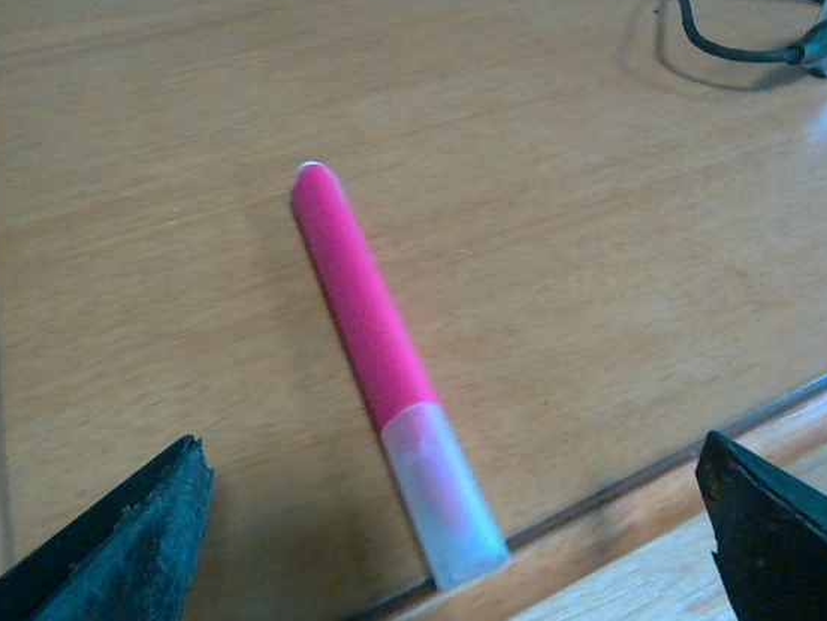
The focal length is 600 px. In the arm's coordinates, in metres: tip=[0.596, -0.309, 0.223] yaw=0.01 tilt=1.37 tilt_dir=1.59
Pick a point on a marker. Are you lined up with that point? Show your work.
Marker: pixel (456, 575)
Spot straight below the gripper: (434, 538)
Gap right in the image ≈ 0.004 m
Gap up in the image ≈ -0.006 m
Image right, in the arm's axes = (cos(yaw), sin(yaw)) = (cos(0.01), sin(0.01)) = (1.000, 0.010)
Image up, in the arm's axes = (-sin(yaw), cos(yaw)) = (-0.010, 1.000)
Move = gap right · image right + gap up · image up = 0.004 · (1.000, 0.010) + (-0.006) · (-0.010, 1.000) = (0.004, -0.006) m
Target = tip + move = (0.596, -0.309) + (0.004, -0.006) = (0.600, -0.315) m
Distance to move = √(0.004² + (-0.006)²) = 0.007 m
Lined up (within 0.02 m)? 0.007 < 0.02, so yes
